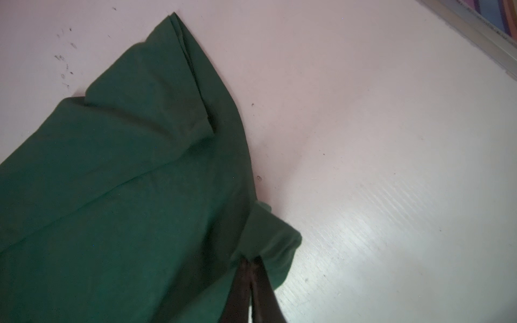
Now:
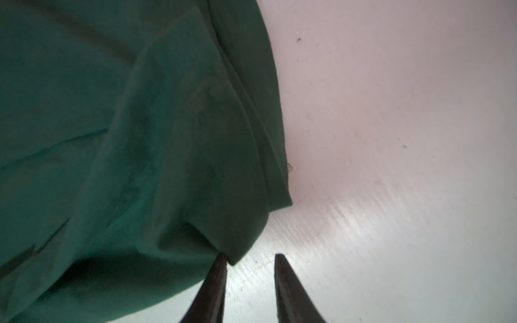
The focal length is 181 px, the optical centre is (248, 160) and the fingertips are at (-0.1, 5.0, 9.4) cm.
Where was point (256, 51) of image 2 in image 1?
[229, 114]
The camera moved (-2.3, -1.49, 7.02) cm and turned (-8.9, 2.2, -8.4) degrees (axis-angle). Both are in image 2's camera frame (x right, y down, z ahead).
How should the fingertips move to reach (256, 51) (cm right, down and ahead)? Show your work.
Same point in image 1: (229, 114)
Lens distortion: small
Corrected for the turn = (229, 114) rotated by (8.9, -2.2, 8.4) degrees = (230, 79)
Parallax in y = 79 - 51 = 28 px
Pixels from centre = 79 - 160 = -81 px
Depth = (focal length · move down - pixels from centre · move ahead) / parallax = (181 · (-1.49) - (-81) · 7.02) / 28 = (-269.69 - (-568.62)) / 28 = 298.93 / 28 = 10.7 cm
Right of the camera ≈ 0.5 cm
Down from the camera ≈ -6.1 cm
From the fingertips = (right, down, depth) - fingertips = (0.5, -6.1, 10.7) - (-0.1, 5.0, 9.4) = (0.6, -11.1, 1.3) cm
If I closed now, would that point be between the fingertips? no
